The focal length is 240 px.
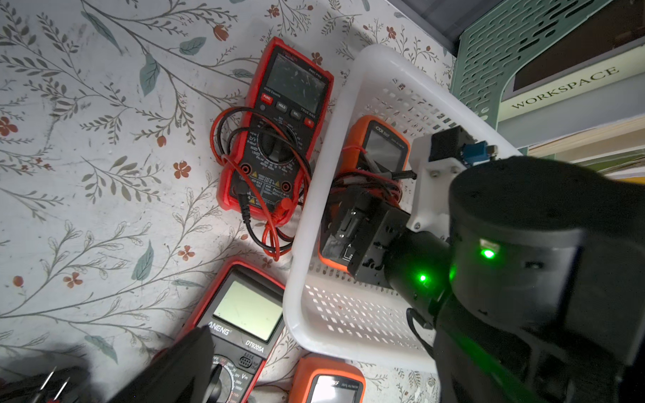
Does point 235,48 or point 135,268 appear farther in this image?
point 235,48

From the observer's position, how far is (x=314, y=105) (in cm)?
25.7

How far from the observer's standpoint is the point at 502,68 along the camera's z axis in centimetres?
35.0

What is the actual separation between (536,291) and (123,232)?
30.2cm

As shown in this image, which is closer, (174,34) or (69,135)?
(69,135)

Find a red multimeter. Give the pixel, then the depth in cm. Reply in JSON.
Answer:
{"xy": [278, 132], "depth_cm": 22.6}

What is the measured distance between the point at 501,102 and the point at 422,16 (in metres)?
0.219

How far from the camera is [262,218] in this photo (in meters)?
0.222

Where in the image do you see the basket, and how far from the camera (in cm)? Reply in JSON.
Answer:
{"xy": [348, 102], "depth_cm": 20.7}

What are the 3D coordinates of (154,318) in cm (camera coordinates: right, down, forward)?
(-16.1, 10.5, 22.6)

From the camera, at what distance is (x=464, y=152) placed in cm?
20.4

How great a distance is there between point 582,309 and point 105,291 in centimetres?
32.5

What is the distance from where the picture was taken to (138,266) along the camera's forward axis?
223mm

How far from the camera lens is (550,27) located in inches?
12.23

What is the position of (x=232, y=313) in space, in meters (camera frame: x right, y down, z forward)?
(-0.086, 0.101, 0.226)

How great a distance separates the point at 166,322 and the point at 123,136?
0.172m

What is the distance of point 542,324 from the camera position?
109 millimetres

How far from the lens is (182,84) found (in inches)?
9.74

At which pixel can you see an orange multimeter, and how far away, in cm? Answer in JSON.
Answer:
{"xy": [381, 146], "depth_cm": 29.0}

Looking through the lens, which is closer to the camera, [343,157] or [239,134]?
[239,134]
